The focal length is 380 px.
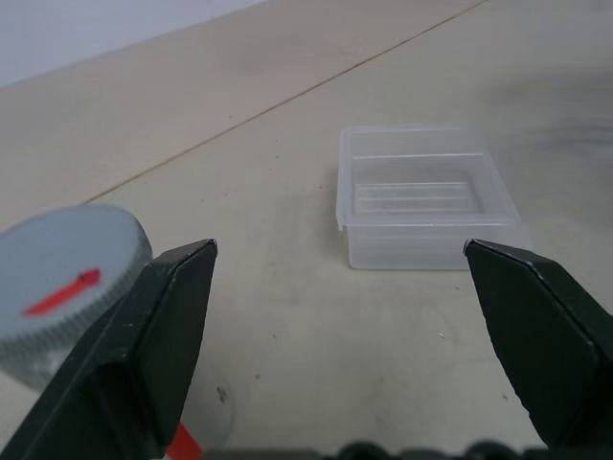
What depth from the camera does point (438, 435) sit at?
5.95 inches

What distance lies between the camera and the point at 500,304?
3.44 inches

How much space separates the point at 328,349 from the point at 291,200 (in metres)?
0.118

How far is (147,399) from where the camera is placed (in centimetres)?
6.2

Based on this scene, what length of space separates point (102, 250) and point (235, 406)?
0.342 feet

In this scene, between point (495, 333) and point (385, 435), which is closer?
point (495, 333)

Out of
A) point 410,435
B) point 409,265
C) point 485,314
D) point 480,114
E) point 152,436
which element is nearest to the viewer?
point 152,436

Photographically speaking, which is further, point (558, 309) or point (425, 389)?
point (425, 389)

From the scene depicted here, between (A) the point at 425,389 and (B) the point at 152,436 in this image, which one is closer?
(B) the point at 152,436

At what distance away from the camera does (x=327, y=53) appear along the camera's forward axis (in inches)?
18.89

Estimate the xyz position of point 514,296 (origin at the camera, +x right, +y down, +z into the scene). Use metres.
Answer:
(0.045, 0.014, 0.081)

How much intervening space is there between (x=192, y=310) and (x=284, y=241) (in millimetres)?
160

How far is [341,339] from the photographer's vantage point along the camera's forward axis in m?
0.189

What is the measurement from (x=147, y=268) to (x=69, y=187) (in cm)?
29.6

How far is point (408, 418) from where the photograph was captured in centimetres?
15.9

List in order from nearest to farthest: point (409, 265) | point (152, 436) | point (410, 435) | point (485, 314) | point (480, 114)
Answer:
point (152, 436) < point (485, 314) < point (410, 435) < point (409, 265) < point (480, 114)

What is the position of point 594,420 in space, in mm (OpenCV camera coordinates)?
(48, 32, 62)

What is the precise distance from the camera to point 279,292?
214 millimetres

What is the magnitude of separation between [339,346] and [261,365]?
0.039 metres

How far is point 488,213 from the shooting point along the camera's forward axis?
0.241 m

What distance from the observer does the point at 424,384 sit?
16.8 centimetres

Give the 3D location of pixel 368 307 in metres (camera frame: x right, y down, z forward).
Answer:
(0.033, 0.041, 0.202)

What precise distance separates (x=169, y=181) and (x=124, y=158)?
71 millimetres
